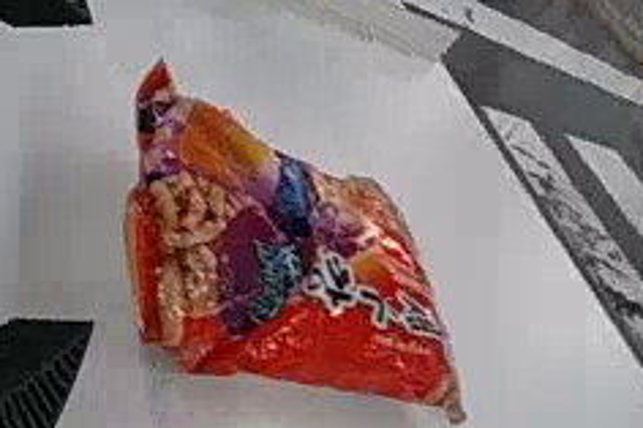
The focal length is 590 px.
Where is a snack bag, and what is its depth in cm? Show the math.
Position in the image: (281, 282)
Opposite edges: (131, 192), (452, 372)
Apparent size = √((452 − 131)² + (372 − 192)²) = 368 px
True size ≈ 18.7 cm
Distance from the camera = focal length × true size / apparent size = 590 × 18.7 / 368 = 30.0 cm
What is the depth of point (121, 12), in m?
0.453
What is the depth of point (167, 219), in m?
0.271
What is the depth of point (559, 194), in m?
2.671
